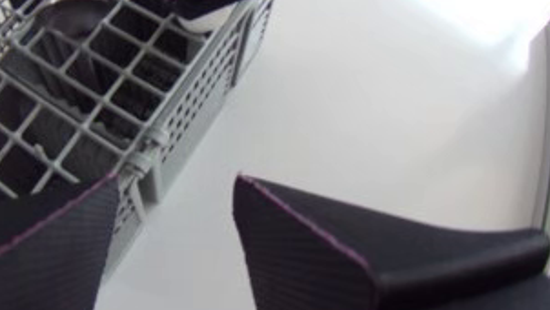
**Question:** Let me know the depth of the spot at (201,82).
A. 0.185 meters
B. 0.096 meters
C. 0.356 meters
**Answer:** A

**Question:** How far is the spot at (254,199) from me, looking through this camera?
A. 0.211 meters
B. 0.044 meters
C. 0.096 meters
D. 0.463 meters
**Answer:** C

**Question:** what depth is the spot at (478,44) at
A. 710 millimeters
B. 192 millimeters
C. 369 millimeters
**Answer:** C

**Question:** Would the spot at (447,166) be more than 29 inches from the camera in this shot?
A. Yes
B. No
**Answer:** B

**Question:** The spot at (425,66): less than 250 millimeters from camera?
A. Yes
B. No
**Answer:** B

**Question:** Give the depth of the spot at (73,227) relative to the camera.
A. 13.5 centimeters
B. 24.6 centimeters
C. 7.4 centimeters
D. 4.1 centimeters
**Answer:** C

